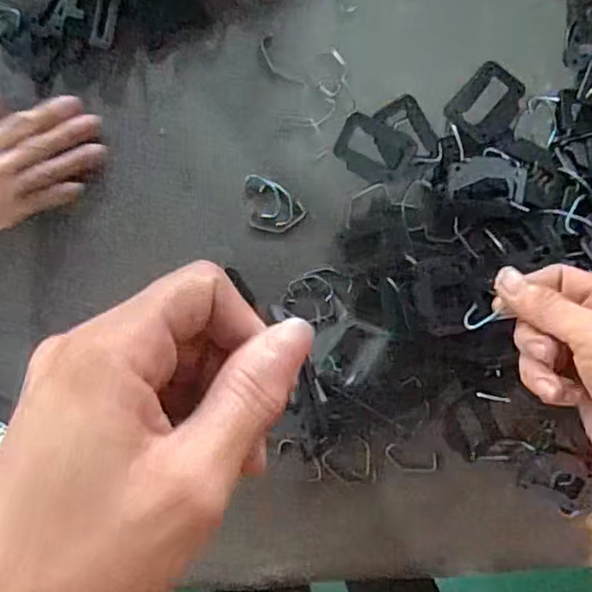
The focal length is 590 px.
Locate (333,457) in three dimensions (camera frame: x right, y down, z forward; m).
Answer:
(0.027, 0.117, 0.424)

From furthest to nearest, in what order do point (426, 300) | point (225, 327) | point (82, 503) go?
point (426, 300)
point (225, 327)
point (82, 503)

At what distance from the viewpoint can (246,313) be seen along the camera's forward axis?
0.172 meters

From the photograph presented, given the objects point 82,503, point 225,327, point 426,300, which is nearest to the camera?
point 82,503

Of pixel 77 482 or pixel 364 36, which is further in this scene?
pixel 364 36

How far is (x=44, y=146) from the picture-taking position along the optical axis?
419 mm

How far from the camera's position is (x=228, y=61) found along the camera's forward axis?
0.425 metres

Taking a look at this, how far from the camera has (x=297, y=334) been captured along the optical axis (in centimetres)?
16.7

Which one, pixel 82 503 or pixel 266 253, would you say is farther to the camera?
pixel 266 253

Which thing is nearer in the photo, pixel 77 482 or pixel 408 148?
pixel 77 482

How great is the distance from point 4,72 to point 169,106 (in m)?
0.124

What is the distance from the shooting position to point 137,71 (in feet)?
1.399

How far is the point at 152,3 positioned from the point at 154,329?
13.60 inches

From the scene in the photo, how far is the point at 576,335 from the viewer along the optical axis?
27.1 centimetres

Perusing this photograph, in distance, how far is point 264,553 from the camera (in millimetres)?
437

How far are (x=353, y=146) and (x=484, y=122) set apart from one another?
0.091m

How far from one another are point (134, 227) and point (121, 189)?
1.19 inches

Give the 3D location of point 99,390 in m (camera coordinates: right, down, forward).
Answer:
(-0.047, 0.023, 0.140)

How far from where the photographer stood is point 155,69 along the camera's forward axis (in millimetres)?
427

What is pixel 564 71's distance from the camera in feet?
1.346

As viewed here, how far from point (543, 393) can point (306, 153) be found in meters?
0.232

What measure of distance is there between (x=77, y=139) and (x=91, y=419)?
341 millimetres

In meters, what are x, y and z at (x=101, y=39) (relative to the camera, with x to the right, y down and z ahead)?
(-0.138, -0.181, 0.424)
